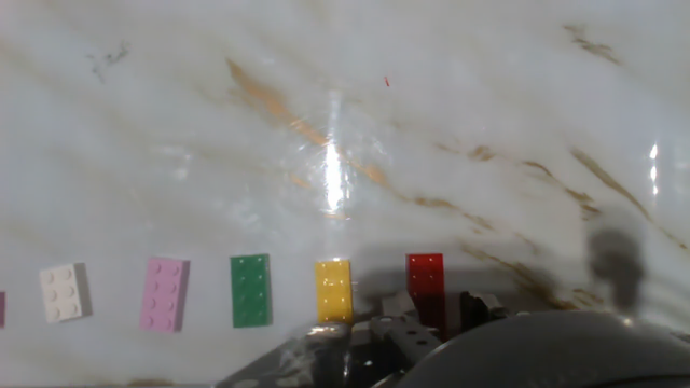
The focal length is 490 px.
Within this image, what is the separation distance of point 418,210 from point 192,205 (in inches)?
4.26

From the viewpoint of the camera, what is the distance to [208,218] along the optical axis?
0.232 meters

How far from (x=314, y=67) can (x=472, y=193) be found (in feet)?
0.322

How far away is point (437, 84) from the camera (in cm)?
23.8

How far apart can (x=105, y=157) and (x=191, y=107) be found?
0.155 ft

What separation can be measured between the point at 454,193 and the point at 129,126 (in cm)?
15.9

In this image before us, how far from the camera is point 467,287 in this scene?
0.232 m

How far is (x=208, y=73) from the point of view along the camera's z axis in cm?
23.7

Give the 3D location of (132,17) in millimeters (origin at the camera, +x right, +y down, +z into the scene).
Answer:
(-107, -87, 238)

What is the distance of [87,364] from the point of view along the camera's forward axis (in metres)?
0.227

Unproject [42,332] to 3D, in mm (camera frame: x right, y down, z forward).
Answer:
(-144, 63, 227)

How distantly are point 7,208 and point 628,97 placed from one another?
0.993 feet

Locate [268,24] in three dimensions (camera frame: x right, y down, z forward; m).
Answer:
(-0.041, -0.085, 0.239)

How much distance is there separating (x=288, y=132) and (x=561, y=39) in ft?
0.463

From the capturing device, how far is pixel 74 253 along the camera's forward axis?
9.06 inches

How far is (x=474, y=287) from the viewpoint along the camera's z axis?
23.2 cm

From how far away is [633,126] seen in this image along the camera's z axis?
0.238 meters

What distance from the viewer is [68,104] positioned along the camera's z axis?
235 mm
